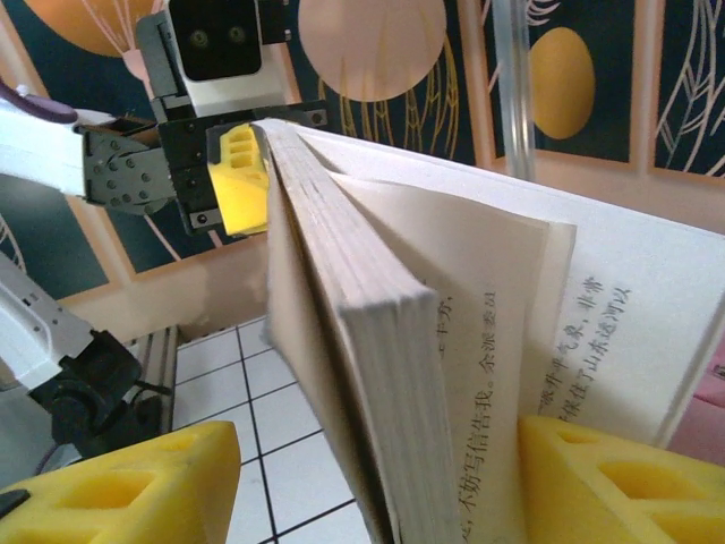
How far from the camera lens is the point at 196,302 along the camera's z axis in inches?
31.35

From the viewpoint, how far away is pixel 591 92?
2.298 feet

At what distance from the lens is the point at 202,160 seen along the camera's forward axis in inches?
9.62

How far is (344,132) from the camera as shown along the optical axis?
0.777m

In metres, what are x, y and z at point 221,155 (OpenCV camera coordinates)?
(-0.065, -0.056, 0.206)

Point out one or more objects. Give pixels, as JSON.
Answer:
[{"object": "book", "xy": [351, 340]}]

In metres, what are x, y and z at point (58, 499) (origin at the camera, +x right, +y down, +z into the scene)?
(-0.043, 0.031, 0.063)

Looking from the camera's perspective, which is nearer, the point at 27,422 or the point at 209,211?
the point at 209,211

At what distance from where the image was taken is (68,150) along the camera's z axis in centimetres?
31.7

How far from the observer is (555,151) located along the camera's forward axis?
0.820 metres

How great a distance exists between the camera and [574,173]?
79.1 cm

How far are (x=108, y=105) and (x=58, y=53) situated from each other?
0.084 meters

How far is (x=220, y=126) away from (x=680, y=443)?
363mm

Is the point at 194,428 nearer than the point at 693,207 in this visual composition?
Yes

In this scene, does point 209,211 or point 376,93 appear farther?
point 376,93

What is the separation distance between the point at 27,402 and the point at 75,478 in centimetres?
78.3

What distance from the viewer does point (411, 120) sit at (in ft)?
2.659

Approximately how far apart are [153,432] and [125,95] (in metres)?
0.484
